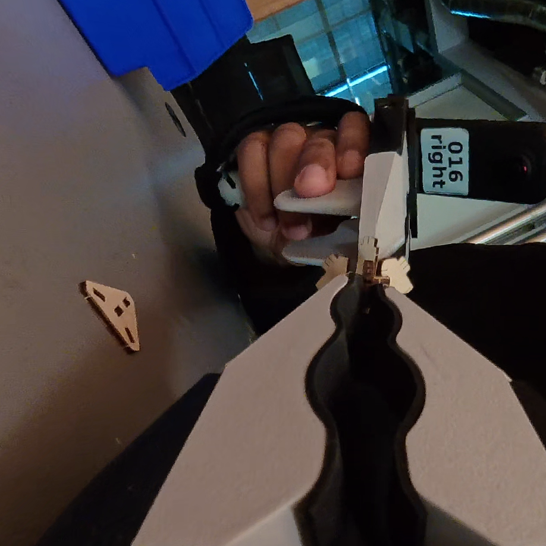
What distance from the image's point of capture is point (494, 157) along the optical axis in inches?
10.60

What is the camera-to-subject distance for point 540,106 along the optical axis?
10.348 feet

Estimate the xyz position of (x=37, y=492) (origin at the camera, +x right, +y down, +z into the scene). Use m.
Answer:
(-0.051, 0.051, 0.117)

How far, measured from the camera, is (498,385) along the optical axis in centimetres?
8.3

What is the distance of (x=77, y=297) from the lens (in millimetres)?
180

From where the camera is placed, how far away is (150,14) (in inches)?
13.78

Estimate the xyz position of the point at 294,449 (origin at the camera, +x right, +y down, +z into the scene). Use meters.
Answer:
(0.004, 0.030, 0.077)

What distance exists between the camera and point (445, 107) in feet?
12.707

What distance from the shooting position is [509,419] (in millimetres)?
75

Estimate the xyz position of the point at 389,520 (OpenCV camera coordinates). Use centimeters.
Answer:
(6.4, 13.4, 23.6)

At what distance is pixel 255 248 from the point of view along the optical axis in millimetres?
325

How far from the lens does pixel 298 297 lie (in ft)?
1.099
